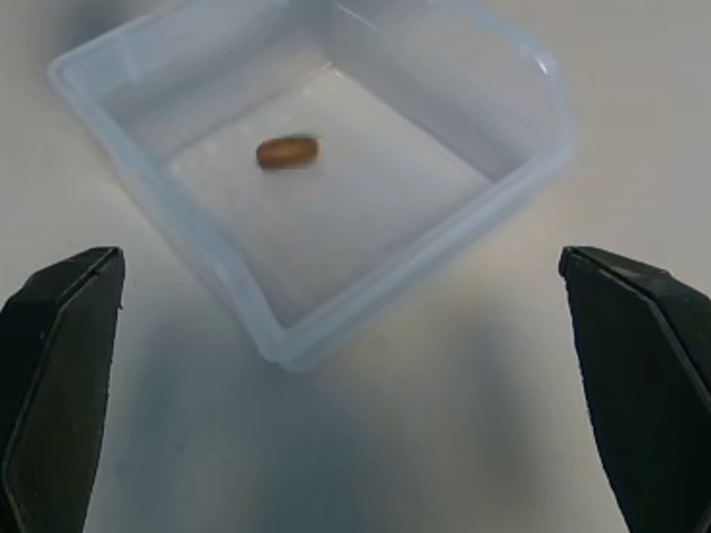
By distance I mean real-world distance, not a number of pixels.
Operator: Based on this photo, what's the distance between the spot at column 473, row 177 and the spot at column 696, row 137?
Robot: 68 mm
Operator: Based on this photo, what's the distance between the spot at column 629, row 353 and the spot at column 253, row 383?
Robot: 110 mm
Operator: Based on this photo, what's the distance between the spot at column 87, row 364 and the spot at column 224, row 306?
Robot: 107 mm
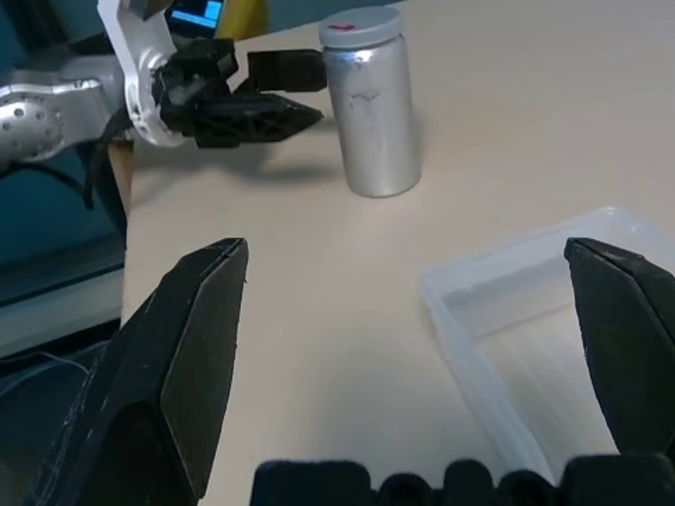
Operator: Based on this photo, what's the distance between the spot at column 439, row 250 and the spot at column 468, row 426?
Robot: 120 mm
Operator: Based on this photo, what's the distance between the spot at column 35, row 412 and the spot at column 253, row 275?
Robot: 1259 mm
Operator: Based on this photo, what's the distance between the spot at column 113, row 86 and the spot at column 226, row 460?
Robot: 256 mm
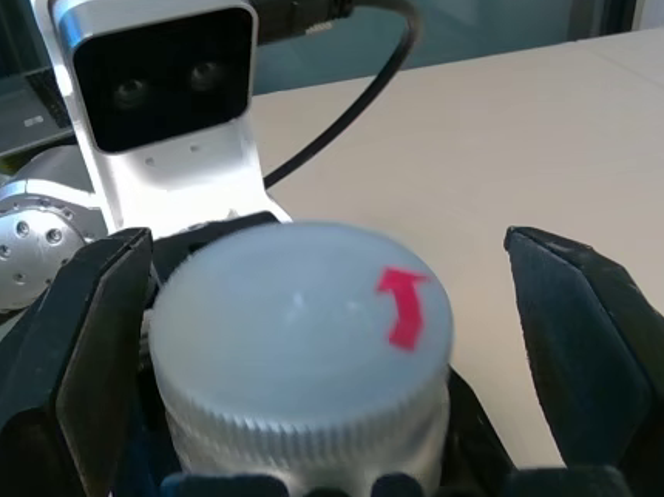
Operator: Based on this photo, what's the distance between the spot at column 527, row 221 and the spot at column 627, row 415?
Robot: 396 mm
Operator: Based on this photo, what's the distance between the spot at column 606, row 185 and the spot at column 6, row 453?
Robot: 502 mm
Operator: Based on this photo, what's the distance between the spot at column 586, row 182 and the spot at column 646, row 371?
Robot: 456 mm
